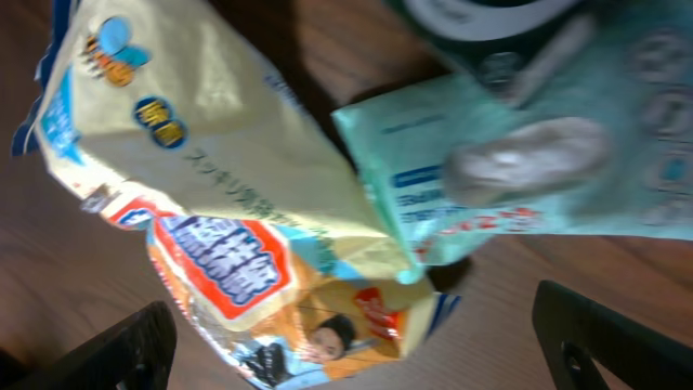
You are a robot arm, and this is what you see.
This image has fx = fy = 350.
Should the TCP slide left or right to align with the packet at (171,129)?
Left
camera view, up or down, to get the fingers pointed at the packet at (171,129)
Up
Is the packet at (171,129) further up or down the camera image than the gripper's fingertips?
Up
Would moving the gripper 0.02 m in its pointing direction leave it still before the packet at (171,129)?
Yes
